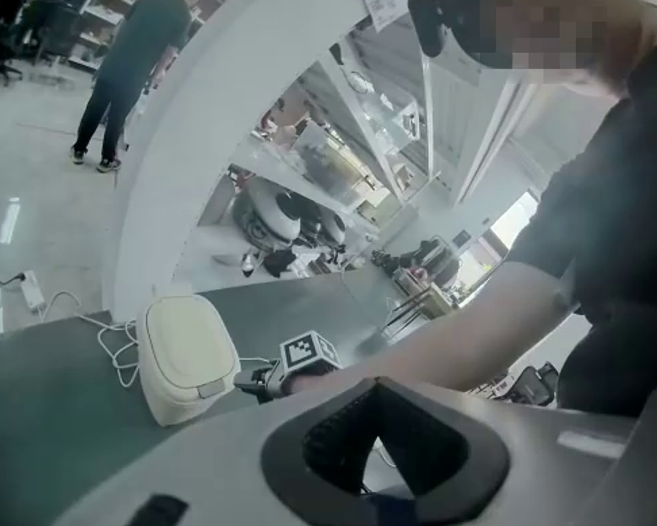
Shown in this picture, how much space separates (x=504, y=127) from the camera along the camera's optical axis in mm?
1594

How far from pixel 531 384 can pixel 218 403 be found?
2.490m

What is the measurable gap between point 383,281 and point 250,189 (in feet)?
8.791

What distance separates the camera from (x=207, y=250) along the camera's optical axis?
86.8 cm

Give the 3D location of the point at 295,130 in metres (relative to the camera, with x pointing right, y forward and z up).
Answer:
(-0.232, 1.212, 0.836)

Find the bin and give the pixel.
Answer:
(187, 359)

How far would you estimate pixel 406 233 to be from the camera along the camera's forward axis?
4500 mm

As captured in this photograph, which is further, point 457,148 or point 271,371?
point 457,148

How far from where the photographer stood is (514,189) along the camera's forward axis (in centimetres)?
354.8

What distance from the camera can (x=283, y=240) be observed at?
111.2 cm

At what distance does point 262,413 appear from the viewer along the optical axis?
0.069 meters

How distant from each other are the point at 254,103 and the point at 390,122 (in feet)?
2.652

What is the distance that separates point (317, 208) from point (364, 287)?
1.390 metres

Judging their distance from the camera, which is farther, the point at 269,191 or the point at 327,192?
the point at 327,192

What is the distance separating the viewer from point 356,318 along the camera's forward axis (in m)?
1.844

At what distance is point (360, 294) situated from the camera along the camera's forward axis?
2307mm

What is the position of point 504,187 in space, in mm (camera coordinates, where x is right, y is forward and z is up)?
(4059, 3641, 1933)

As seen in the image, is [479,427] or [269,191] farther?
[269,191]
